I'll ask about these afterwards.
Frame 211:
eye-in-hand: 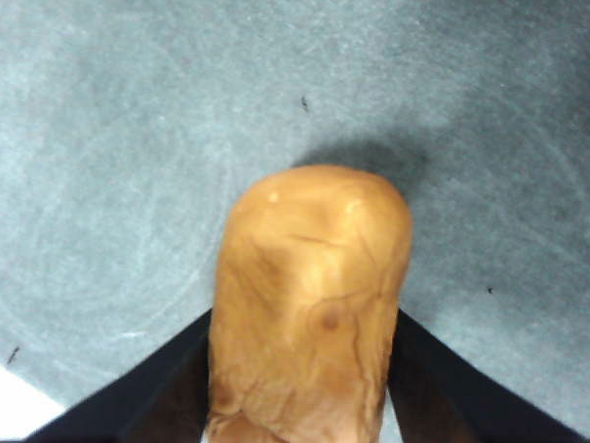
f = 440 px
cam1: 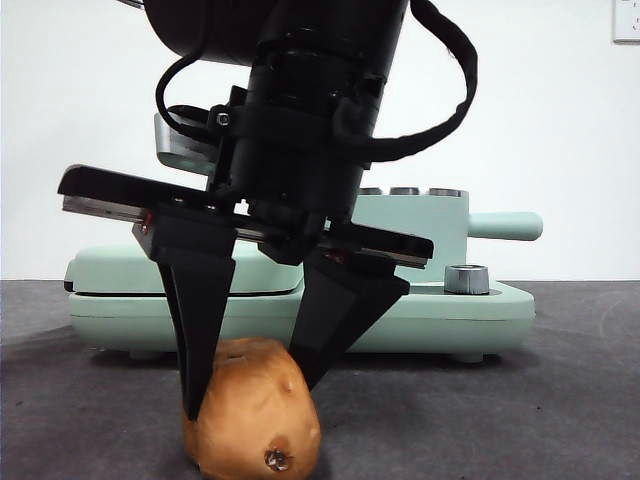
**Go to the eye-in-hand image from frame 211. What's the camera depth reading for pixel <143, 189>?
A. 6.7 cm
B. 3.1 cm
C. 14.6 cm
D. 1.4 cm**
C

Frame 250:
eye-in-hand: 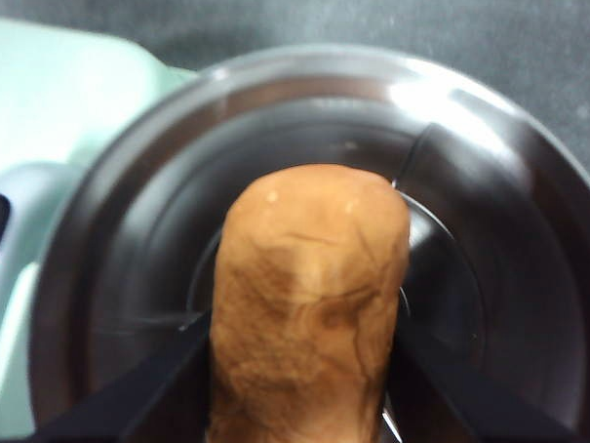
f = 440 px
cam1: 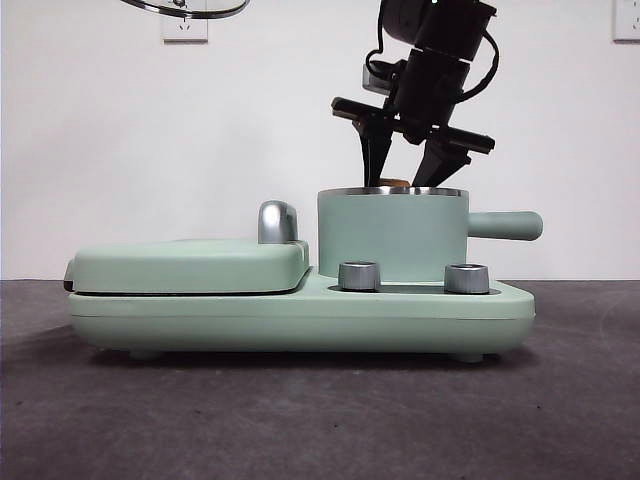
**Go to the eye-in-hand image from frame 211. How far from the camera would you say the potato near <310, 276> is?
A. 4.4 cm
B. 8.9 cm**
B

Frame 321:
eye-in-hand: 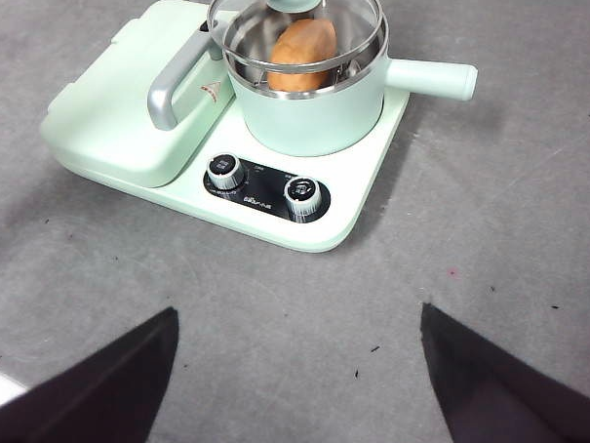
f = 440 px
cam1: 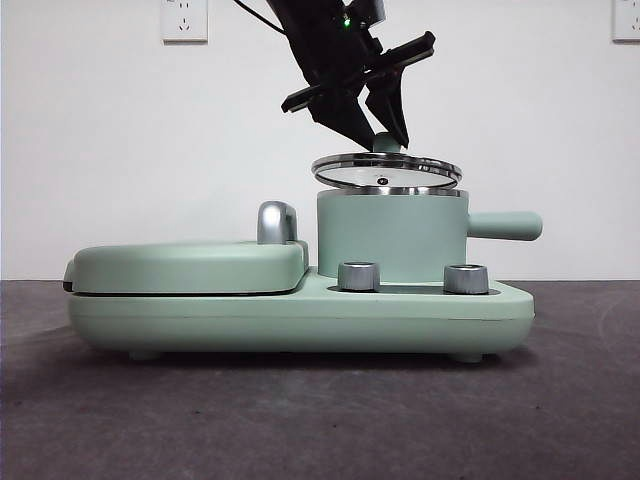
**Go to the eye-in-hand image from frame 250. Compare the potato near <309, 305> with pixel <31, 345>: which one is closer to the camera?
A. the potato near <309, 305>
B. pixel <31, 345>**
A

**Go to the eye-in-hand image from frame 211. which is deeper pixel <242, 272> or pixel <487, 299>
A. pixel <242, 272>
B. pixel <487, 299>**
B

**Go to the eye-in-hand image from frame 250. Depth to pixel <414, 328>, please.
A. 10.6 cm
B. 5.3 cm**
A

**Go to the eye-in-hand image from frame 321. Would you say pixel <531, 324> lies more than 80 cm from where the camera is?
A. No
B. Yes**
A

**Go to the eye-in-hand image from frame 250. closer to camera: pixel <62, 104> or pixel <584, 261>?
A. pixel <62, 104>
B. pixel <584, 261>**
B

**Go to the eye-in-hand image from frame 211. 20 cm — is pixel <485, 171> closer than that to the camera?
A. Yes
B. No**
A

